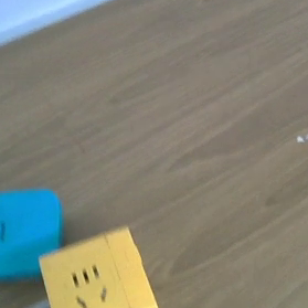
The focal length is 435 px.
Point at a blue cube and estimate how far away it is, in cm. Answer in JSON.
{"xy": [20, 232], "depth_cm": 31.6}
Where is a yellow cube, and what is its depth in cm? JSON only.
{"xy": [102, 292], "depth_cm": 25.6}
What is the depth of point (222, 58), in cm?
44.9
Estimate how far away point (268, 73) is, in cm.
44.3
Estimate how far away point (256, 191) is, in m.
0.37
